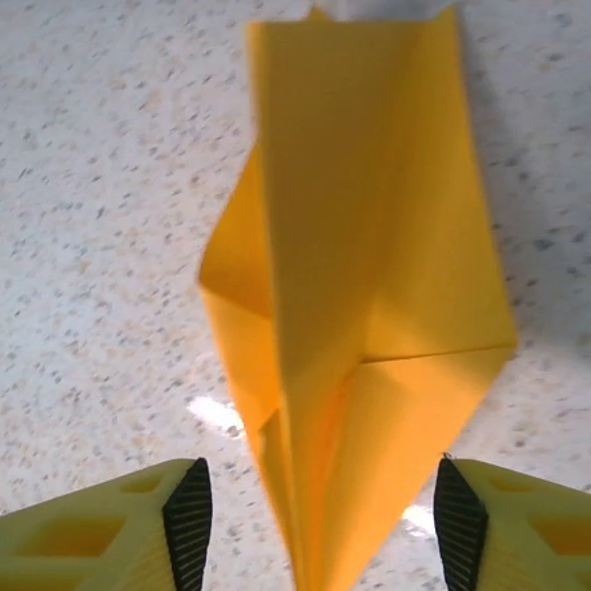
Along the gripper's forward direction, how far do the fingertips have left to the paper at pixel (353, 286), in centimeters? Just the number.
6.6
